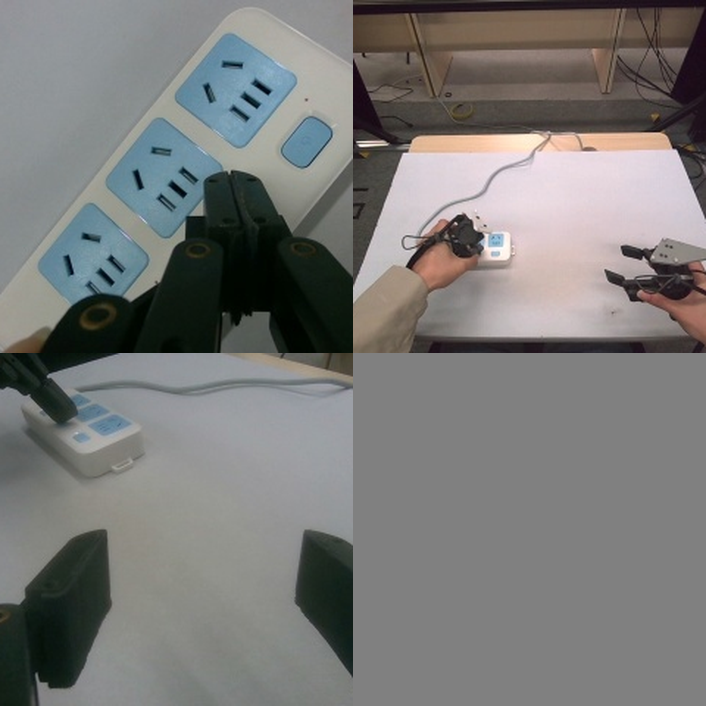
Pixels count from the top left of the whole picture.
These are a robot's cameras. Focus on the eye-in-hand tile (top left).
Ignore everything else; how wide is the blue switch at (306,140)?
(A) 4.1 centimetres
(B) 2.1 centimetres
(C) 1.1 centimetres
C
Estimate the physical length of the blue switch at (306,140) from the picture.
1.8 centimetres
